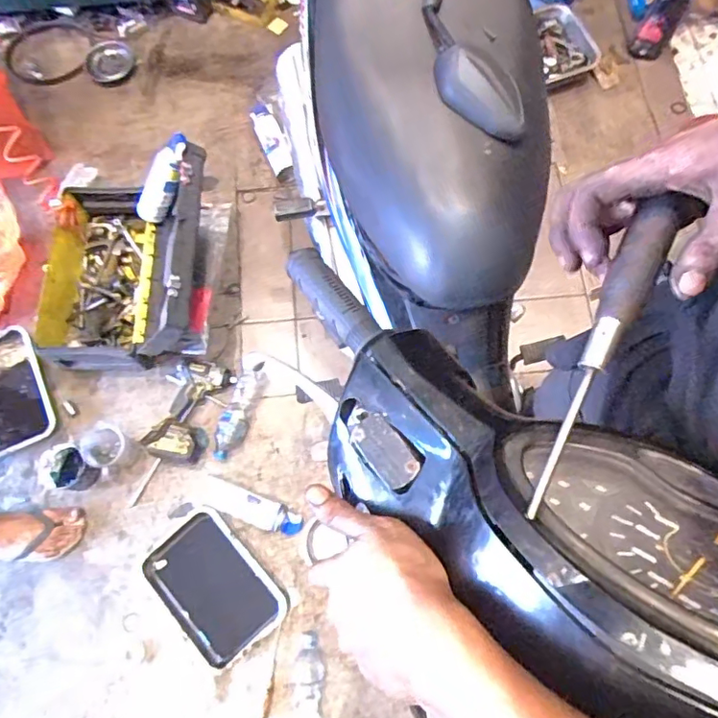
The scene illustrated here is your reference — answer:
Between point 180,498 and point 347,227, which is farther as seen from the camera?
point 180,498

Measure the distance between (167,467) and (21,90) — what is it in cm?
145.3

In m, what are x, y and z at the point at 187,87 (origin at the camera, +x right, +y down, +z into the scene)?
(-0.604, -0.956, 1.934)

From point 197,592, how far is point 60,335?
30.14 inches

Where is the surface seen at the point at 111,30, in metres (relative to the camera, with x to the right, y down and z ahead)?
(-0.970, -1.291, 2.154)

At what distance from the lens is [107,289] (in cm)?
149.8

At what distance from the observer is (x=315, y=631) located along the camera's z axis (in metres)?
1.245

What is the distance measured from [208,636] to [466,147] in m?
1.164

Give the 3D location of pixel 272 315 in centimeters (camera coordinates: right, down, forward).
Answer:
(-24.0, -12.1, 151.5)

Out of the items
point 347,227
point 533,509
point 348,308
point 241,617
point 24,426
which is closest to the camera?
point 533,509

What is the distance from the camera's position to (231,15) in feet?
6.868

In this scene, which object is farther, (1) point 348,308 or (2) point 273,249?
(2) point 273,249

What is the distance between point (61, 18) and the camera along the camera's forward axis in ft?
7.505

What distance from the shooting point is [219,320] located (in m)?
1.508

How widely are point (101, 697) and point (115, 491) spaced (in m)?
0.455

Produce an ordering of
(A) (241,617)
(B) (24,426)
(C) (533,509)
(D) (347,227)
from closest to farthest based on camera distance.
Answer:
(C) (533,509) < (D) (347,227) < (A) (241,617) < (B) (24,426)

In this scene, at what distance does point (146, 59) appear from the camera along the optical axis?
203.6 cm

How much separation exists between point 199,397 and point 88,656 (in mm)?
640

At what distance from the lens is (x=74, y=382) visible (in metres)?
1.541

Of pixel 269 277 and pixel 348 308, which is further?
pixel 269 277

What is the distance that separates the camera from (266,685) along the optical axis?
1.219 meters

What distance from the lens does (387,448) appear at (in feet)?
1.147

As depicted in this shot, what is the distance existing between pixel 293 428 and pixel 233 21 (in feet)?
5.366
